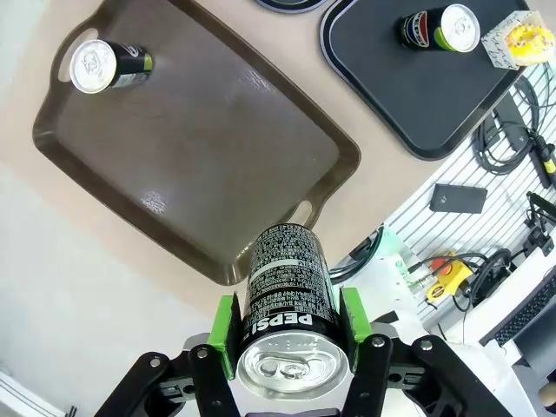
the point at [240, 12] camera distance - 12.6 inches.
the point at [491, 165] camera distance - 22.9 inches.
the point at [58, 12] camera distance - 11.3 inches.
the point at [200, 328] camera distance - 21.7 inches.
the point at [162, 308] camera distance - 20.5 inches.
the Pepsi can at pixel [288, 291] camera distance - 5.4 inches.
